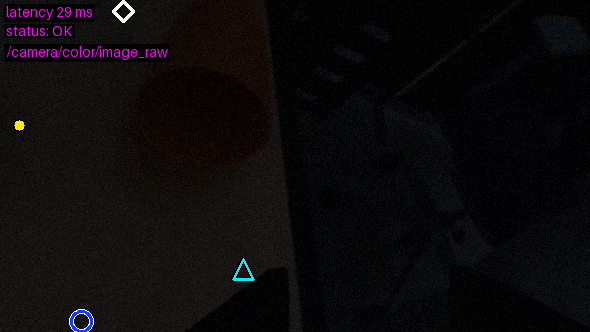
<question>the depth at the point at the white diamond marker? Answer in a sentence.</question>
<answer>The depth at the point at the white diamond marker is 14.0 inches.</answer>
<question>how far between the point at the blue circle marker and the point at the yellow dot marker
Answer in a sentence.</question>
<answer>A straight line from the point at the blue circle marker to the point at the yellow dot marker would be 4.3 inches long.</answer>
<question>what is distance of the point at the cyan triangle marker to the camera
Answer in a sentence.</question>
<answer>Relative to the camera, the point at the cyan triangle marker sits at a depth of 12.2 inches.</answer>
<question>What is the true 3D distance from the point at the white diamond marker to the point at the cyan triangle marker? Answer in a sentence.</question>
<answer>The straight-line distance between the point at the white diamond marker and the point at the cyan triangle marker is 7.5 inches.</answer>
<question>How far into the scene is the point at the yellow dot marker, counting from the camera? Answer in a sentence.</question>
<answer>The camera's distance to the point at the yellow dot marker comes out to 10.7 inches.</answer>
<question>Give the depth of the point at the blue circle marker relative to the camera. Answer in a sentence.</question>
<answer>Relative to the camera, the point at the blue circle marker sits at a depth of 9.5 inches.</answer>
